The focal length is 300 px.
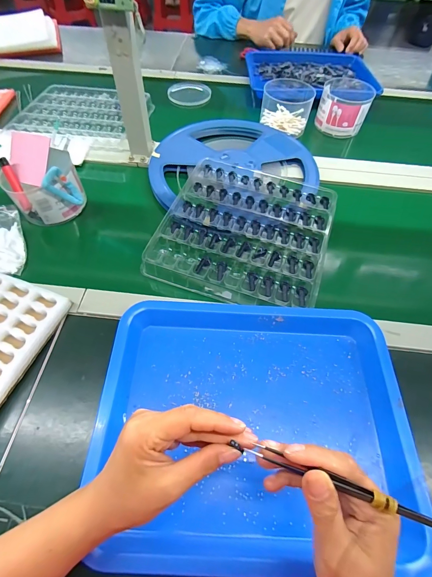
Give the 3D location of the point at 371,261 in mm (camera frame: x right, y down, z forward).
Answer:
(462, -81, 888)

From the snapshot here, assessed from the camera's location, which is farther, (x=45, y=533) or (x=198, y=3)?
(x=198, y=3)

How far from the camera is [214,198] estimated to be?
0.506m

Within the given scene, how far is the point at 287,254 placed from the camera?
45.3cm

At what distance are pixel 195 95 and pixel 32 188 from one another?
0.532 meters

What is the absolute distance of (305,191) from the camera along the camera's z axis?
21.21 inches

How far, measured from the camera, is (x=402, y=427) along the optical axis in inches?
12.59

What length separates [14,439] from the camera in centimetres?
33.0

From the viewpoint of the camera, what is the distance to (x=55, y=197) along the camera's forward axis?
478 millimetres

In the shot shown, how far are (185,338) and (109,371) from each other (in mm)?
102

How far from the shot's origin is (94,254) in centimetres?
59.6

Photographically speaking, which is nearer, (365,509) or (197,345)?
(365,509)

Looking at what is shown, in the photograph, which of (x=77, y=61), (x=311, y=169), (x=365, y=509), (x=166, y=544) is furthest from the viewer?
(x=77, y=61)

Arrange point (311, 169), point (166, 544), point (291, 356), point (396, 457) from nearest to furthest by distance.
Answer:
point (166, 544)
point (396, 457)
point (291, 356)
point (311, 169)

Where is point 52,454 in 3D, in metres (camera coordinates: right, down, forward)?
(-0.176, 0.179, 0.322)

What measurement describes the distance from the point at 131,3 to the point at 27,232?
0.382 meters

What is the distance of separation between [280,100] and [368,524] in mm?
726

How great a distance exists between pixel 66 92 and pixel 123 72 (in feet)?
1.069

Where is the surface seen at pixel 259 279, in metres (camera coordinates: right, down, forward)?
(0.063, -0.012, 0.432)

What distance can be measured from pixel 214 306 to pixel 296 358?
0.127 metres

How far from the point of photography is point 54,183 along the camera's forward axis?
1.515 ft

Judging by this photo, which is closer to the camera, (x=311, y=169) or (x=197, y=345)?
(x=197, y=345)

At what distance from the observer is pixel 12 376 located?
350 millimetres
